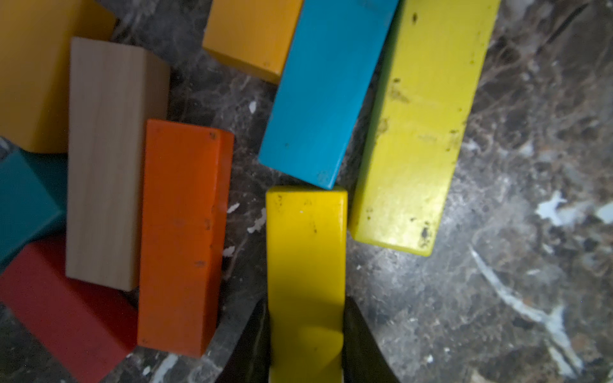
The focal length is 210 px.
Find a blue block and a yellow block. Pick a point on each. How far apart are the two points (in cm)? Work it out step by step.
Blue block: pixel (328, 92), depth: about 7.5 cm
Yellow block: pixel (306, 239), depth: about 7.6 cm
Gap in the image plane: about 4.9 cm
Depth gap = 7.6 - 7.5 = 0.1 cm
Straight-line distance = sqrt(gap in the image plane^2 + depth gap^2) = sqrt(4.9^2 + 0.1^2) = 4.9 cm
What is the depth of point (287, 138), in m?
0.08
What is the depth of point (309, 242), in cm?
7.6
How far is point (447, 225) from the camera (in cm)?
9.0
